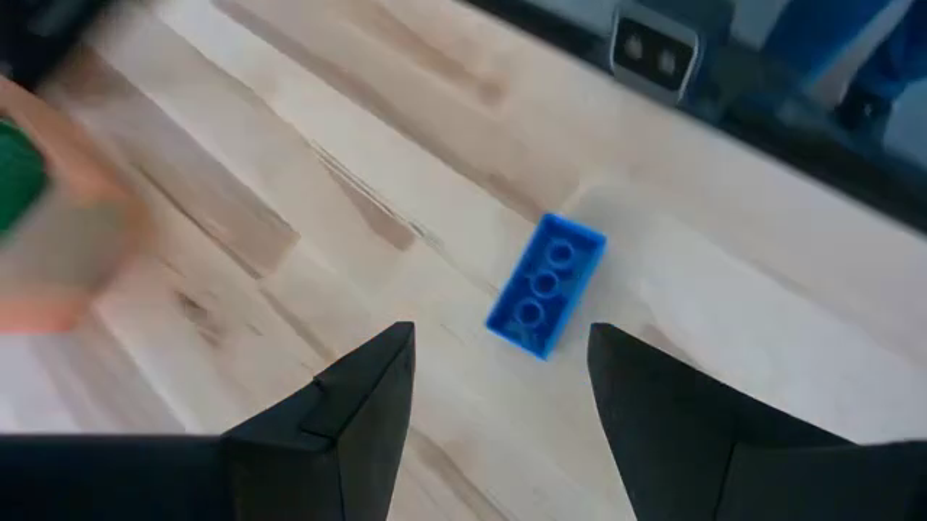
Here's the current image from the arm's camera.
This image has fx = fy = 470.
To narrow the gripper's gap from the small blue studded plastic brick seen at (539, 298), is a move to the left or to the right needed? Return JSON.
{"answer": "right"}
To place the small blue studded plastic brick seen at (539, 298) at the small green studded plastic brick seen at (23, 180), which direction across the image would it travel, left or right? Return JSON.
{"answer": "left"}
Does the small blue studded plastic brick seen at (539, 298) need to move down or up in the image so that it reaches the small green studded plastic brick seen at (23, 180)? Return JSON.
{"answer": "up"}
